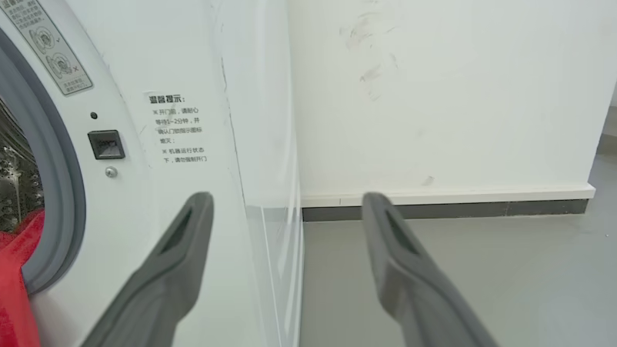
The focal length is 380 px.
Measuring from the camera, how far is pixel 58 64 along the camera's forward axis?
0.794 feet

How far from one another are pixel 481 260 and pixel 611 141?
72.7 centimetres

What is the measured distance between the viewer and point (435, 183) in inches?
36.51

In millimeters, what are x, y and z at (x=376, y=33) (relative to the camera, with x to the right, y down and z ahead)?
(138, -288, 798)

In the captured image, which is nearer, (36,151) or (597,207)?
(36,151)

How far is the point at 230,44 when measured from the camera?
23.9 centimetres

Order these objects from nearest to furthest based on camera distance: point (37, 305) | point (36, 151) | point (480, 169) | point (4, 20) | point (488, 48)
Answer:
point (4, 20) → point (36, 151) → point (37, 305) → point (488, 48) → point (480, 169)

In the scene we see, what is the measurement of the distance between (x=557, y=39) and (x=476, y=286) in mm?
519

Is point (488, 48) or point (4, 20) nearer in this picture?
point (4, 20)

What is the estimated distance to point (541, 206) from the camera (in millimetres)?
941

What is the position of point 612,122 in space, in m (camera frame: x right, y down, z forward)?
(0.984, -0.165, 1.276)

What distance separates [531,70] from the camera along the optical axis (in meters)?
0.813

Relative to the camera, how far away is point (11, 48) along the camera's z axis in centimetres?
23.9

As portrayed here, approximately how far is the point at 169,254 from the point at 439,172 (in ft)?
2.944

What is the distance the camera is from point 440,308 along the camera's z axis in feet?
0.250

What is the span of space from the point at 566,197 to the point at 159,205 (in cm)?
96.4

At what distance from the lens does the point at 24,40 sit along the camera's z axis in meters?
0.235

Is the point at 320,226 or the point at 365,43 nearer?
the point at 365,43

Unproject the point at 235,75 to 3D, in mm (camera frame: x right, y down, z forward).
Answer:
(-49, -65, 250)

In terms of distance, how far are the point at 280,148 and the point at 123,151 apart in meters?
0.247

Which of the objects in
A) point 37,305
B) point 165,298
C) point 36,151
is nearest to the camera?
point 165,298

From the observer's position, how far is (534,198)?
0.920m

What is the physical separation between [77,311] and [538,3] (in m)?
0.914
